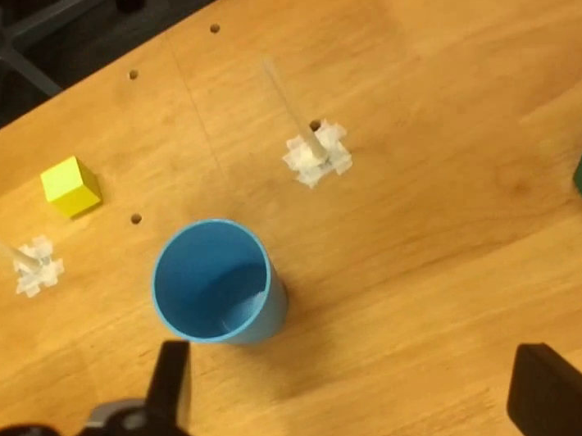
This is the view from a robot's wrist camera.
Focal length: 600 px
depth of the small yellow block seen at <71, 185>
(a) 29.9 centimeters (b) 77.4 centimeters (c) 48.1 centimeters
(c)
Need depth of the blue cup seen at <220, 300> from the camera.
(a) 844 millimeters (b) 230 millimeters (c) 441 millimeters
(c)
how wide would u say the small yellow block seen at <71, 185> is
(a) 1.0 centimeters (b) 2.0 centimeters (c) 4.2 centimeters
(c)
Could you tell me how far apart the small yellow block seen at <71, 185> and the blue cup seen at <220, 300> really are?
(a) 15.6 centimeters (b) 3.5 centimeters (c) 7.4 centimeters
(a)
